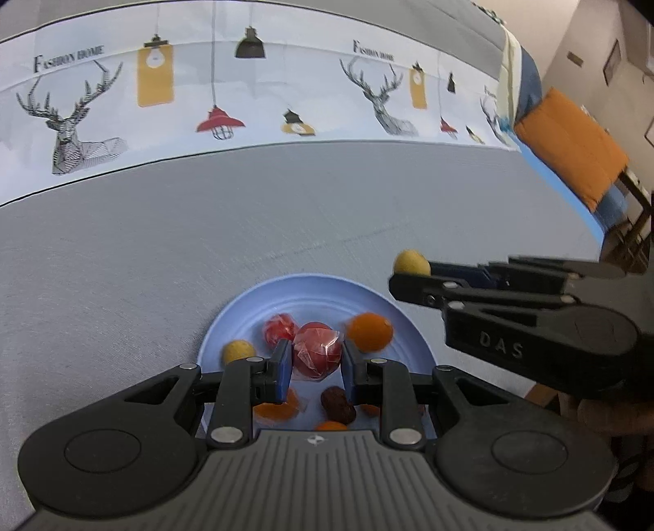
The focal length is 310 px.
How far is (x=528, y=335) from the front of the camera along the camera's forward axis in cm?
8.7

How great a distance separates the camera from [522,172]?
765 millimetres

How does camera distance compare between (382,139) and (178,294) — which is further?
(382,139)

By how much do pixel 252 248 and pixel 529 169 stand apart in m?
1.008

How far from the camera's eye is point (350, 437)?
6.0 cm

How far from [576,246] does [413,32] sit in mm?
685

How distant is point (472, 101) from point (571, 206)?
506mm

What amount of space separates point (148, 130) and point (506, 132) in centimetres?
127.0

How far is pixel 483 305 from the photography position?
4.42 inches

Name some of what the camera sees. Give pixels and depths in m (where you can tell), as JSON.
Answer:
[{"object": "light blue plate", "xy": [254, 302], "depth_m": 0.247}, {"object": "grey tablecloth", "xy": [164, 245], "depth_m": 0.281}, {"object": "orange-cushioned chair", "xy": [572, 151]}]

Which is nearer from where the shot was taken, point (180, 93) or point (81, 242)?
point (81, 242)

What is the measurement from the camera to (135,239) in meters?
0.274

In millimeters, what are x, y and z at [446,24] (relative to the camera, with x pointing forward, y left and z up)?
(592, -364, 705)

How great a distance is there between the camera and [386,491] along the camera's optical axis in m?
0.044

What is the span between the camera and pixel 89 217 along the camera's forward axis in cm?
27.1

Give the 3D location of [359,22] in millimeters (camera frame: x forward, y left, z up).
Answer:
(490, -88, 540)

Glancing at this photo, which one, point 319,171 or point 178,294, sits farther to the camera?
point 319,171

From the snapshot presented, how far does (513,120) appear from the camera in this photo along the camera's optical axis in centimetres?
103.6
